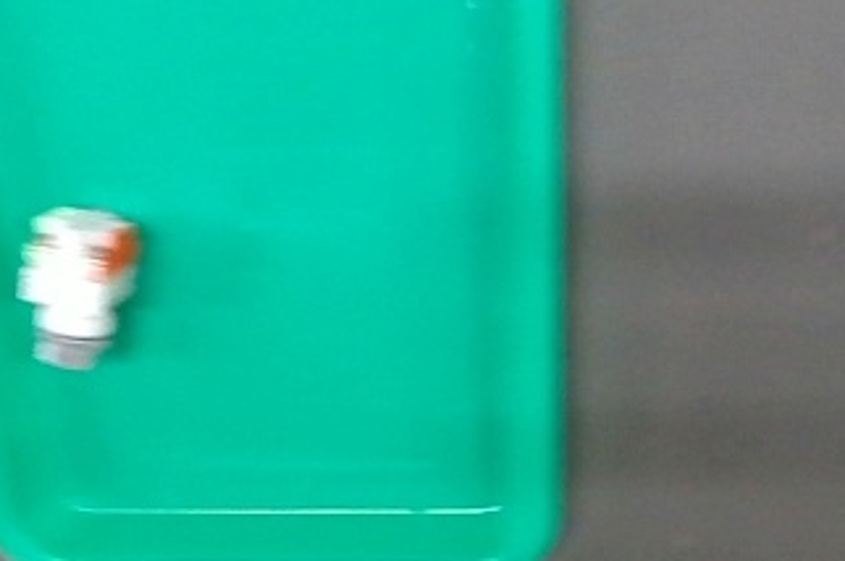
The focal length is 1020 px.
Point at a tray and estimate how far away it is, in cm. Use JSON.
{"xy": [534, 179], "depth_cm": 40.0}
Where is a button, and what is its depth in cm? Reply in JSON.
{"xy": [77, 284], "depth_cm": 41.2}
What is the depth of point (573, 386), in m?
0.465
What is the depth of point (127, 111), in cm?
41.9
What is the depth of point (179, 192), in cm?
43.2
